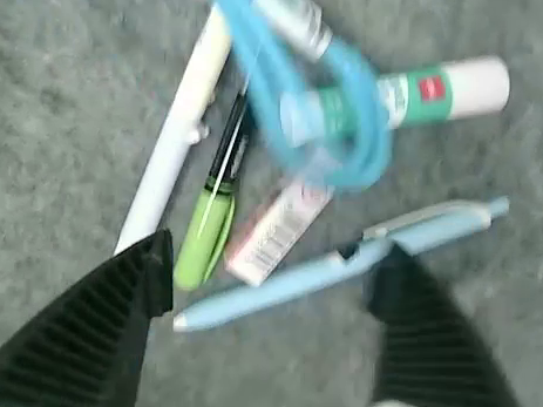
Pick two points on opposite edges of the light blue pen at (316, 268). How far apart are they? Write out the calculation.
Real size: about 14.7 cm
Opposite edges: (173, 322), (506, 198)
Size in pixels = sqrt((506 - 173)^2 + (322 - 198)^2) = 355 px
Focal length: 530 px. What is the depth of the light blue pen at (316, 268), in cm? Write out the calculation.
Distance = focal length * real size / size in pixels = 530 * 14.7 / 355 = 21.9 cm
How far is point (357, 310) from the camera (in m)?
0.225
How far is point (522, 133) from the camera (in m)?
0.214
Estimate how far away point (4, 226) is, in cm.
20.7
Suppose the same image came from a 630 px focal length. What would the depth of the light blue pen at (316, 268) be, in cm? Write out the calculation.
Distance = focal length * real size / size in pixels = 630 * 14.7 / 355 = 26.1 cm
